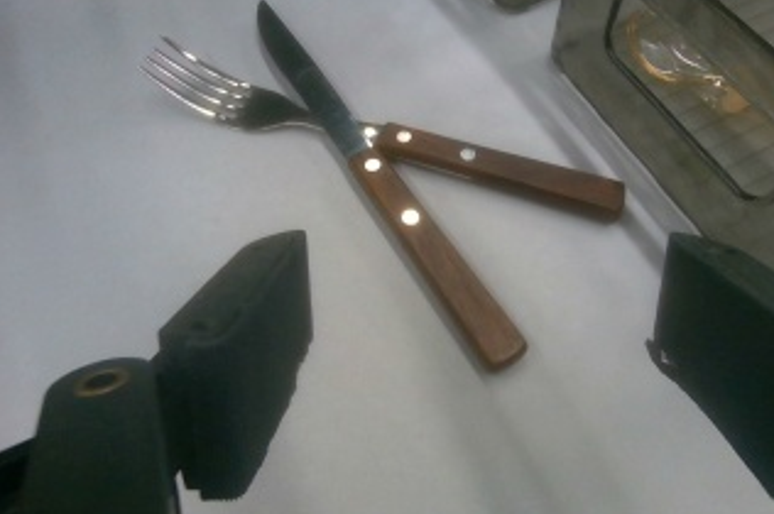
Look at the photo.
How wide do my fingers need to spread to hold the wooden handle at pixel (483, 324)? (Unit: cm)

Around 1.4 centimeters, I'd say.

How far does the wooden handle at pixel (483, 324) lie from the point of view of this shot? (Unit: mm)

I'd say 175 millimeters.

